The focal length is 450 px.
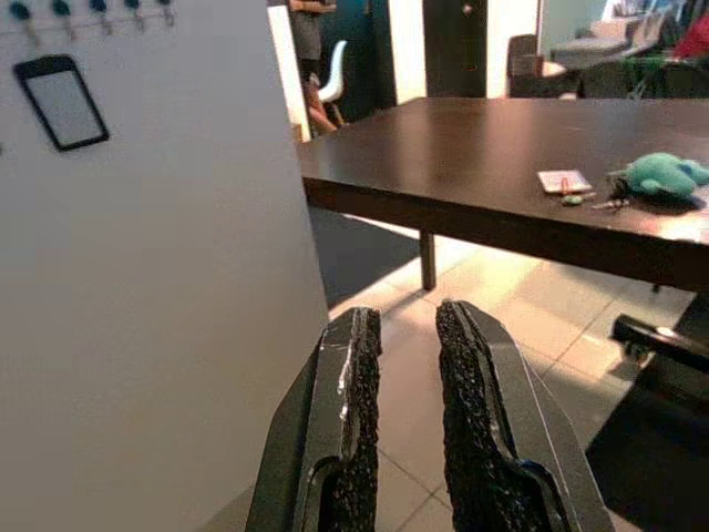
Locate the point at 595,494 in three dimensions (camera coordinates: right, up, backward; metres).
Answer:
(0.033, -0.032, -0.061)

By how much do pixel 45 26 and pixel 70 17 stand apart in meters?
0.026

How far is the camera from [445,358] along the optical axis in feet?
0.312

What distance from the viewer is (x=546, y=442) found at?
0.067 meters

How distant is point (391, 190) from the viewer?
722 millimetres

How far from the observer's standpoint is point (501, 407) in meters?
0.073

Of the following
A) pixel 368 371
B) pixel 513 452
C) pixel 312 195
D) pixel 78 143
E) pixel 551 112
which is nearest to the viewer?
pixel 513 452

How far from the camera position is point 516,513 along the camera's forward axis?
0.062 m

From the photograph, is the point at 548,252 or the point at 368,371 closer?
the point at 368,371

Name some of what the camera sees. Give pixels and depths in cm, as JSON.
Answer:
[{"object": "white card", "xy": [564, 180], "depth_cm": 64.7}, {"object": "dark wooden table", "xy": [465, 144], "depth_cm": 87.7}, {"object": "teal plush toy", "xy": [664, 173], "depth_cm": 54.9}]

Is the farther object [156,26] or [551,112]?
[551,112]

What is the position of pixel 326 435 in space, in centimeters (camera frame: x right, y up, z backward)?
(-0.5, -2.7, -7.0)

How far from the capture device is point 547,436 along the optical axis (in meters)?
0.068

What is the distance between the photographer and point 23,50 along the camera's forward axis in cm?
44.9

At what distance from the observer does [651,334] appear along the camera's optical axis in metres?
1.144

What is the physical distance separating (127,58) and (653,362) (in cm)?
131.1

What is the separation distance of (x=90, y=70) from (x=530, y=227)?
545mm
